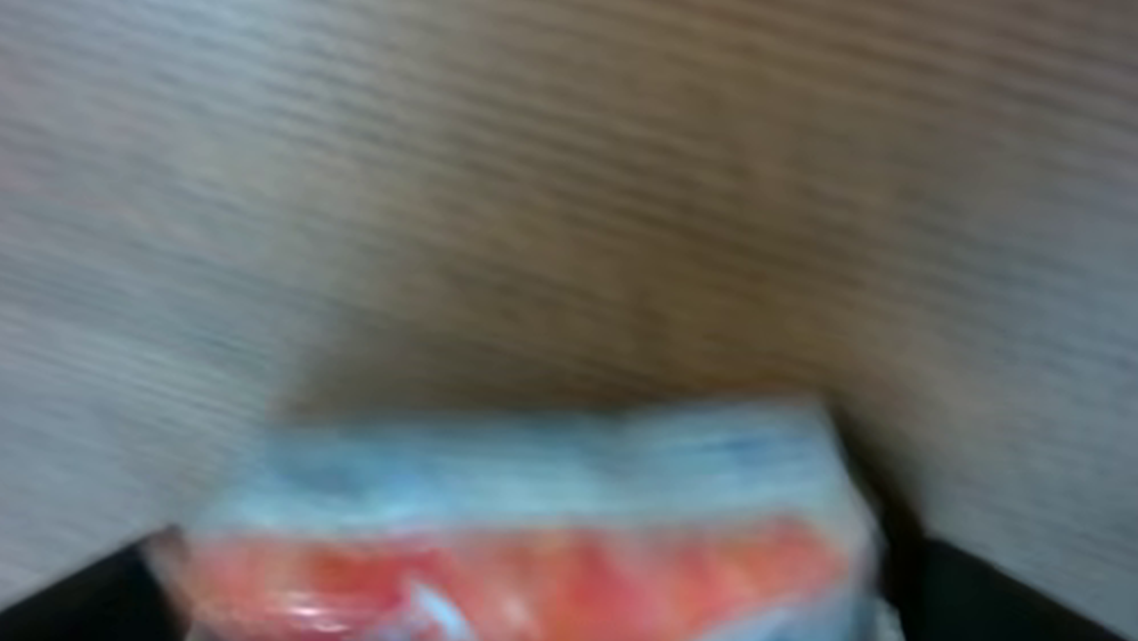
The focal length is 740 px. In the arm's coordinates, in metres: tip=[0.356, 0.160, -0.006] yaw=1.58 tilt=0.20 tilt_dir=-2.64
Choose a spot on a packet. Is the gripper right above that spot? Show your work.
Packet: at (523, 578)
Going straight down, the gripper lands at: (548, 570)
Error right in the picture ≈ -0.001 m
Error up in the picture ≈ 0.012 m
Picture right, in the arm's axes = (cos(yaw), sin(yaw)) = (cos(1.58), sin(1.58)) = (-0.009, 1.000)
Picture up, in the arm's axes = (-sin(yaw), cos(yaw)) = (-1.000, -0.009)
Move = error right × picture right + error up × picture up = -0.001 × (-0.009, 1.000) + 0.012 × (-1.000, -0.009) = (-0.012, -0.001) m
Goal = tip + move = (0.356, 0.160) + (-0.012, -0.001) = (0.344, 0.159) m
Distance to move = √((-0.012)² + (-0.001)²) = 0.012 m
Lined up (within 0.02 m)? 0.012 < 0.02, so yes
